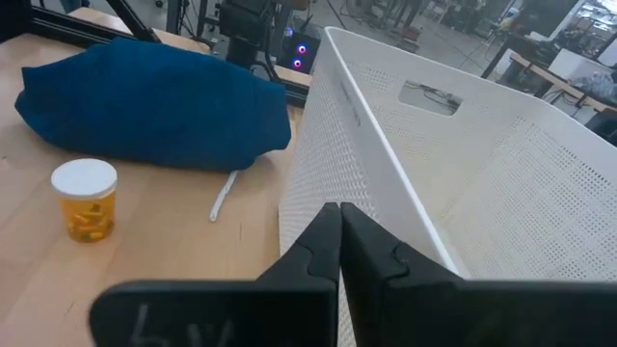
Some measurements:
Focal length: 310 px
1. Of the two, point (494, 176) and point (485, 16), which is closest to the camera?
Point (494, 176)
2. depth from camera for point (524, 265)
Report lengths in cm.
35.7 cm
3. does point (495, 275) sit closer to the lens than point (600, 276) does
Write 1 for yes and 0 for no.
0
4. Taking point (107, 188) as the closer one, how much farther is point (136, 162) in cm?
12.2 cm
5. how far between point (136, 162) and point (485, 16)
Report lengths in cm.
499.8 cm
